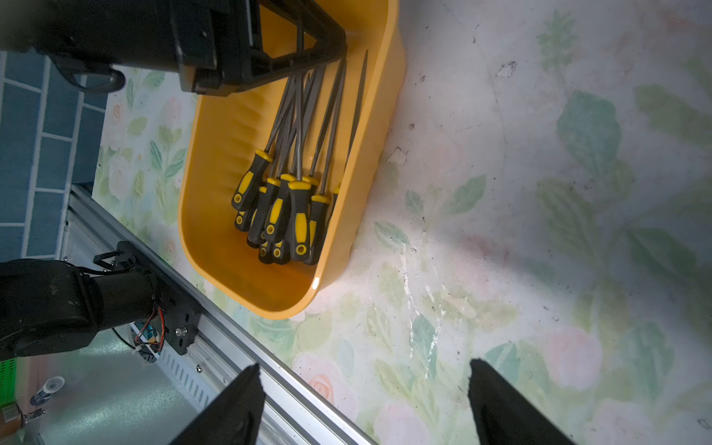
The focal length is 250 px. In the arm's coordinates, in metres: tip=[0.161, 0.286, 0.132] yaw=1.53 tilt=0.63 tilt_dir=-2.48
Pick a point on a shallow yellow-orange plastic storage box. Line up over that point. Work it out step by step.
Shallow yellow-orange plastic storage box: pixel (275, 291)
Going straight down, the gripper lands at: (421, 294)
Gap right in the picture ≈ -0.123 m
Gap up in the picture ≈ -0.002 m
Picture right, in the arm's axes = (cos(yaw), sin(yaw)) = (cos(1.53), sin(1.53)) = (0.041, 0.999)
Picture up, in the arm's axes = (-sin(yaw), cos(yaw)) = (-0.999, 0.041)
Move = gap right × picture right + gap up × picture up = -0.123 × (0.041, 0.999) + (-0.002) × (-0.999, 0.041) = (-0.003, -0.123) m
Goal = tip + move = (0.161, 0.286) + (-0.003, -0.123) = (0.158, 0.163) m
Length of the move = √((-0.003)² + (-0.123)²) = 0.123 m
Lined up before the move (within 0.02 m)? 0.123 ≥ 0.02, so no
